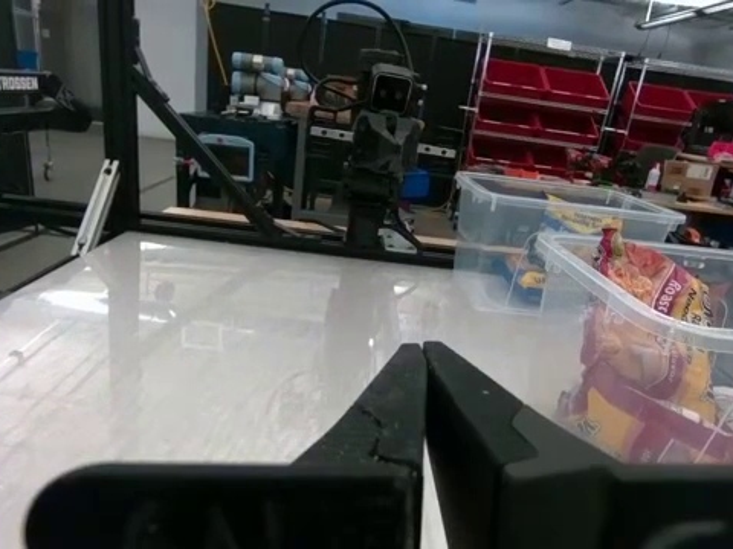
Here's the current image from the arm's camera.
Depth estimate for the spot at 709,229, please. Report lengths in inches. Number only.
124.6

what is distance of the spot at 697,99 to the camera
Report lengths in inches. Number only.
147.1

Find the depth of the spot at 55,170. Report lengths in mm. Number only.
3404

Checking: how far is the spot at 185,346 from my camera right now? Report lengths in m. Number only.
0.449

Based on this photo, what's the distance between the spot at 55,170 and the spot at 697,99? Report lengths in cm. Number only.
472.4

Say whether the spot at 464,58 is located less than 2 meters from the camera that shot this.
no

